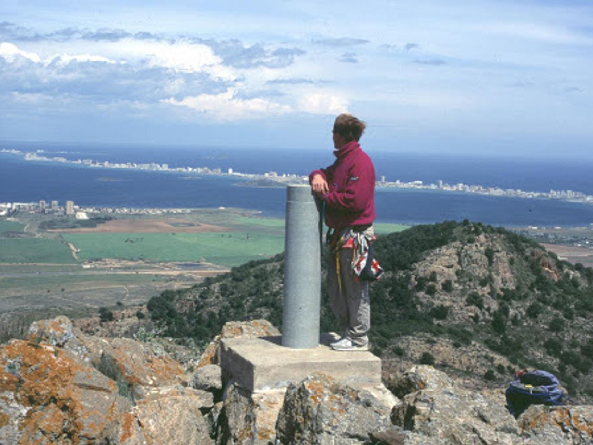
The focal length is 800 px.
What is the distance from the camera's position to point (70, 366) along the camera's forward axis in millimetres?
8417

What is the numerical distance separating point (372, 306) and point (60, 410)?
2052cm

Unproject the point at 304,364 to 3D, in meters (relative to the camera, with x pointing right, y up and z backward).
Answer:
(0.09, -1.48, -8.35)

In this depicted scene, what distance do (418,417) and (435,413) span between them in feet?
0.46

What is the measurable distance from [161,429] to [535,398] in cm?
404

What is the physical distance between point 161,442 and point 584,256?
72968 mm

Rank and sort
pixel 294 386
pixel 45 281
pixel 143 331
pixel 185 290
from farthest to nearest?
pixel 45 281
pixel 185 290
pixel 143 331
pixel 294 386

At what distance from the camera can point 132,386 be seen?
1066 centimetres

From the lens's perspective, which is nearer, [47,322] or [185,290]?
[47,322]

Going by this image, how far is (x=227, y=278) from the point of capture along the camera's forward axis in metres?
36.2

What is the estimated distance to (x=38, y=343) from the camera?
28.4 ft

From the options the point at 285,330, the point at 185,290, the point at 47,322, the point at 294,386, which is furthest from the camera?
the point at 185,290

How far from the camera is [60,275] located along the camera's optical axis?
219 feet

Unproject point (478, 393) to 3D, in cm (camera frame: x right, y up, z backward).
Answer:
(163, -154, -722)

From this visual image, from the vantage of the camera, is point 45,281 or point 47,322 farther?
point 45,281

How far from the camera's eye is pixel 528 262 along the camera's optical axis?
30.0 metres

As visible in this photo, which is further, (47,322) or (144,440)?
(47,322)

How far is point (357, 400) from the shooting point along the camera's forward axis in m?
7.12

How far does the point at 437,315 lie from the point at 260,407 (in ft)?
61.4

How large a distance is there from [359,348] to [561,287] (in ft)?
71.3

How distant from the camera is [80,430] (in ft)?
25.8

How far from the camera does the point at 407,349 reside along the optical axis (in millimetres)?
22345

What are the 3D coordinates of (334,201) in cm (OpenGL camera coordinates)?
(40, 22, -852)
